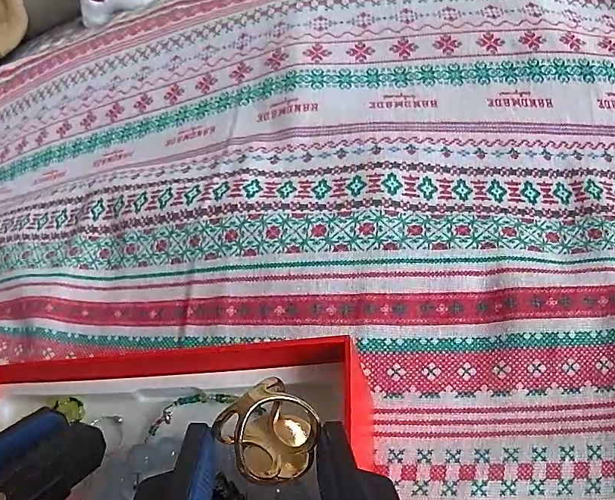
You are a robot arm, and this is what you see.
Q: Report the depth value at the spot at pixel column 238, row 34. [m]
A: approximately 0.332 m
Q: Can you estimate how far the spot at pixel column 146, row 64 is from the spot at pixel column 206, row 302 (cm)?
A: approximately 24.5 cm
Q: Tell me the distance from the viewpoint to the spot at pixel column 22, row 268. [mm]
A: approximately 264 mm
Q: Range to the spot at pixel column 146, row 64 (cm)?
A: approximately 35.7 cm
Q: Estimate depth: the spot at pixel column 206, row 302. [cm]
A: approximately 22.2 cm
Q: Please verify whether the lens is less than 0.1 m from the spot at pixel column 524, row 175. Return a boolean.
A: false
